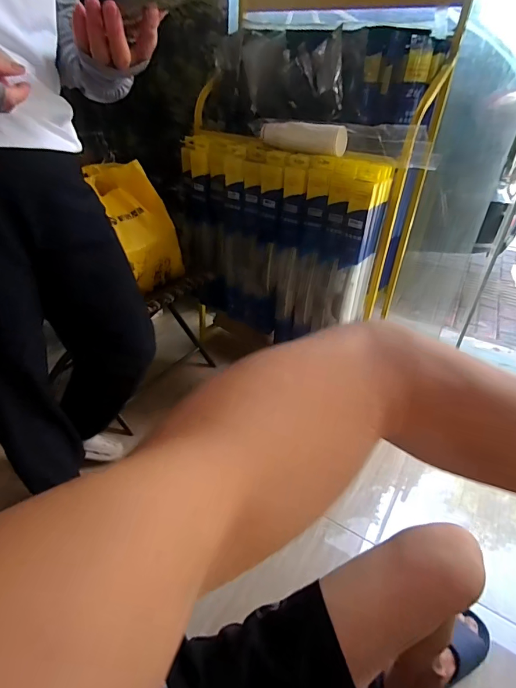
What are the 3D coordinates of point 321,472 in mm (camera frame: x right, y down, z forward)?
(31, 62, 188)

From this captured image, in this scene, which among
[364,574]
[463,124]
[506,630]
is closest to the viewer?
[364,574]

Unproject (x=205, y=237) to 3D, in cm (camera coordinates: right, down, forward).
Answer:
(-17.3, -35.4, 128.4)

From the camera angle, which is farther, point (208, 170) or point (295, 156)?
point (208, 170)

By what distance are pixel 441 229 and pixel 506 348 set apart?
41.96 inches

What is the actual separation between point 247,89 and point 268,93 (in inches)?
3.02

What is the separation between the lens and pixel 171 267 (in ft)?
3.916

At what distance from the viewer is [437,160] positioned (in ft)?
3.870

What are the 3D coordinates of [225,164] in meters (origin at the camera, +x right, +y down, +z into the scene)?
(-0.091, -0.498, 1.066)

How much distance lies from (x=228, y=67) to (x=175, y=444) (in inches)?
50.69

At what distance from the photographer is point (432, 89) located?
90.0 centimetres

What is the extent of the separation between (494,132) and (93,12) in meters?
1.042

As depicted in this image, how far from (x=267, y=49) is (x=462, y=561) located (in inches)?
47.11

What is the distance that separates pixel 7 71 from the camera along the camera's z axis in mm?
406

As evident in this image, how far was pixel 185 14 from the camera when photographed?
130.1cm

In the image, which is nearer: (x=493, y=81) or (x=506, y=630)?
(x=506, y=630)

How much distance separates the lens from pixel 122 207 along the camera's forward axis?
108.4 cm

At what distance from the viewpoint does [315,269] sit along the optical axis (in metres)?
1.108

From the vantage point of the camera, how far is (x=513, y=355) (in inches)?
75.36

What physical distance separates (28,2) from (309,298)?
0.865 metres

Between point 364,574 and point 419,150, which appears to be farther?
point 419,150

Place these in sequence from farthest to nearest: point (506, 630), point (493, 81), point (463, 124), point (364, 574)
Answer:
point (463, 124), point (493, 81), point (506, 630), point (364, 574)

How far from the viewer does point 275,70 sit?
102.4 cm
